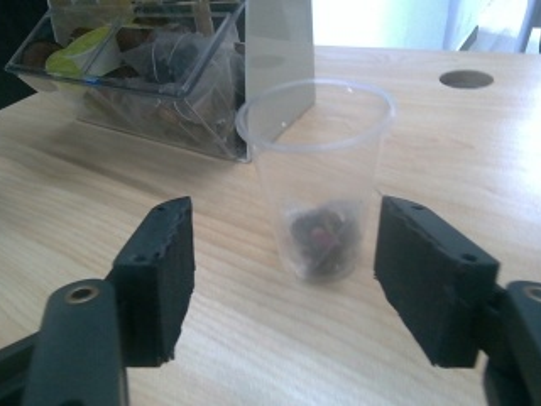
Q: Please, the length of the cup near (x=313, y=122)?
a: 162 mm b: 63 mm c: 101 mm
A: c
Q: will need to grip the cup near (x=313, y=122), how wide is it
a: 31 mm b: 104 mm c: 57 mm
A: c
